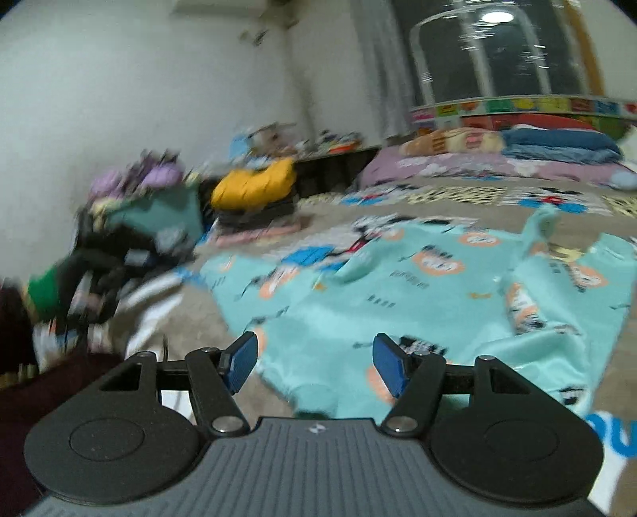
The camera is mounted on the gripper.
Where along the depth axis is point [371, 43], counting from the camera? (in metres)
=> 1.500 m
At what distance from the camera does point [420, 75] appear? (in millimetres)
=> 1530 mm
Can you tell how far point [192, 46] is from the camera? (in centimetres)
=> 153.7 cm
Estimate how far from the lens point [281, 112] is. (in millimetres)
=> 2122 mm
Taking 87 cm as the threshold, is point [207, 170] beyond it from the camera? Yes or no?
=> Yes
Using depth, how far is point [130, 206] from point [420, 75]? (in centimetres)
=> 182.9 cm
